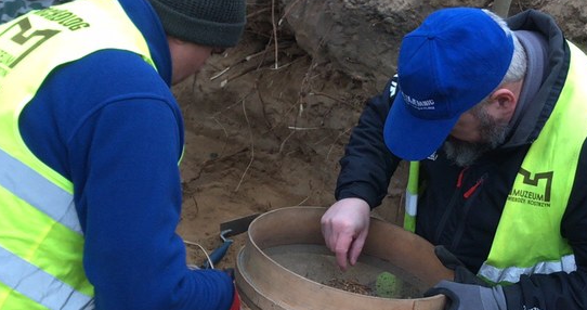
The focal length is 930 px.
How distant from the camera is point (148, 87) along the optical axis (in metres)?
2.20

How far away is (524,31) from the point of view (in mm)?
2882

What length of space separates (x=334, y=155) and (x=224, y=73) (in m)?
0.76

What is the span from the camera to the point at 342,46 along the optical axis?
169 inches

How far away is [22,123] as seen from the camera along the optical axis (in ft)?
7.37

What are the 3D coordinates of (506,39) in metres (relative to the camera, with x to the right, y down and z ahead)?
(0.61, -0.33, 2.68)

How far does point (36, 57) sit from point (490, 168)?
1415 mm

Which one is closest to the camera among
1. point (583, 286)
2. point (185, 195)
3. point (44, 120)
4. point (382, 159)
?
point (44, 120)

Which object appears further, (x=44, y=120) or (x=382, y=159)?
(x=382, y=159)

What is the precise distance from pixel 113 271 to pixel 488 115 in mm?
1193

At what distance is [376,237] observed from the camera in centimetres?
318

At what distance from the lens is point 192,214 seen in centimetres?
467

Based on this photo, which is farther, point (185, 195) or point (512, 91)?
point (185, 195)

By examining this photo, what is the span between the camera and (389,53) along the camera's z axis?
4167mm

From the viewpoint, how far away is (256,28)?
4.68 metres

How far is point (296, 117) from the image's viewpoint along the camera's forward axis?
181 inches

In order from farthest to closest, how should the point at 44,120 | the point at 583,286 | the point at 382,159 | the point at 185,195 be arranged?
1. the point at 185,195
2. the point at 382,159
3. the point at 583,286
4. the point at 44,120

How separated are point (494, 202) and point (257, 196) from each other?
1961 mm

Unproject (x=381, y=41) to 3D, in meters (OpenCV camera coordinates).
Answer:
(0.39, -0.50, 4.16)

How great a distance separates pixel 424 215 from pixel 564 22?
1079 mm

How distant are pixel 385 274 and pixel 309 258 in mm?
279

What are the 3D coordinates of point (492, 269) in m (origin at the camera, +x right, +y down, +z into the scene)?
(0.63, 0.36, 2.93)

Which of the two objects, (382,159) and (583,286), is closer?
(583,286)
